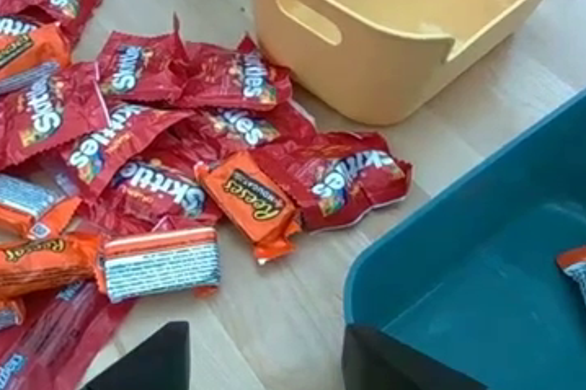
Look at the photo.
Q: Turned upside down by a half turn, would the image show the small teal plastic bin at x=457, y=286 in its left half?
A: yes
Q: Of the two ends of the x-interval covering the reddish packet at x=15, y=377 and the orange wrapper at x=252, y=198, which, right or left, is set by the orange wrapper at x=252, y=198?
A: right
